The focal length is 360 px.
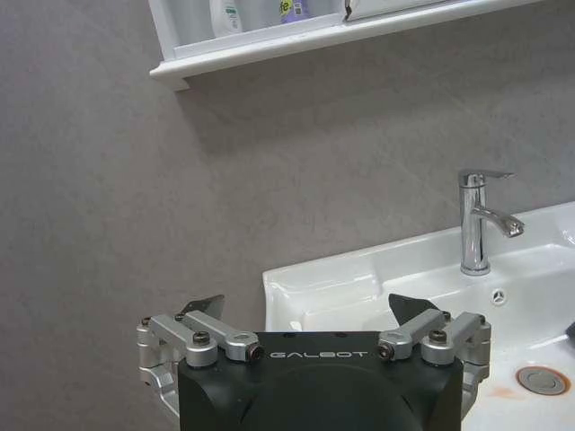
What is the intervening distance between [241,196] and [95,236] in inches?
11.36

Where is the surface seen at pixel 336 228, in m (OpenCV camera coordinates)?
(0.094, 0.016, 0.696)

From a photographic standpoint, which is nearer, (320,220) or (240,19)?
(240,19)

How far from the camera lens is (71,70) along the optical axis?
0.609 m

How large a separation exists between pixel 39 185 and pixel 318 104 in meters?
0.532

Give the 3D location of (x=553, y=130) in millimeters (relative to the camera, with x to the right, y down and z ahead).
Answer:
(516, -175, 683)

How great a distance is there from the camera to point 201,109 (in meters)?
0.633

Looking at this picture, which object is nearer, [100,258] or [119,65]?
[119,65]

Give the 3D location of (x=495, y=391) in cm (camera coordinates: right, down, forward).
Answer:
(32.0, 26.4, 54.3)

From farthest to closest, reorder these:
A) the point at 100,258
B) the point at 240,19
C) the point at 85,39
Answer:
the point at 100,258 > the point at 85,39 > the point at 240,19

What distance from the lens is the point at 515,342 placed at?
1.980 ft

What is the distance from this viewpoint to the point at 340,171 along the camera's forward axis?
67.2 cm

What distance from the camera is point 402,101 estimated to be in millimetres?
651

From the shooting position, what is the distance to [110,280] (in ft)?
2.276

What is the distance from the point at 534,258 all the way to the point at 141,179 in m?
0.750

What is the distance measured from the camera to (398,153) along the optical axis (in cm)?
67.2

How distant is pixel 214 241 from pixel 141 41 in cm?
37.5

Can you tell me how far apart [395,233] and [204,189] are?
15.07 inches

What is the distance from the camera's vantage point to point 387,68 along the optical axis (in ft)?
2.091

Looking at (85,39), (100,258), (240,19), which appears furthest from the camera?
(100,258)

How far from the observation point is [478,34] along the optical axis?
635mm

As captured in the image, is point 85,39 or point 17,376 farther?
point 17,376

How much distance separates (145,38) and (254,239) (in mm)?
402
